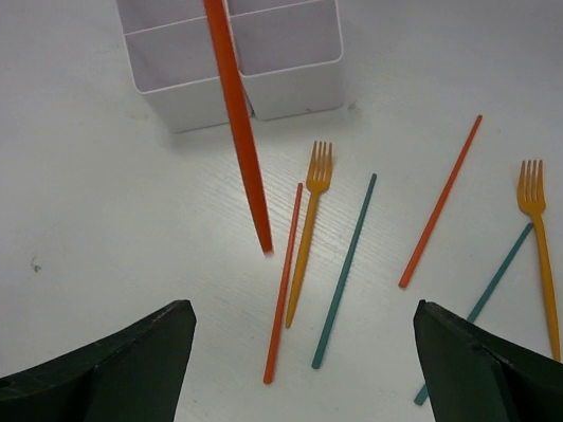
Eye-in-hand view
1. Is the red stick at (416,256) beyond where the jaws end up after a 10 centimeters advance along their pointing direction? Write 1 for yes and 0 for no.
1
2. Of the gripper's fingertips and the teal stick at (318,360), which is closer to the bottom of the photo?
the teal stick at (318,360)
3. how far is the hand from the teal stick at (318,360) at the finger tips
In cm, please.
21.9 centimeters
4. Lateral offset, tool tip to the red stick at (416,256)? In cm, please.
right by 10.1 centimeters
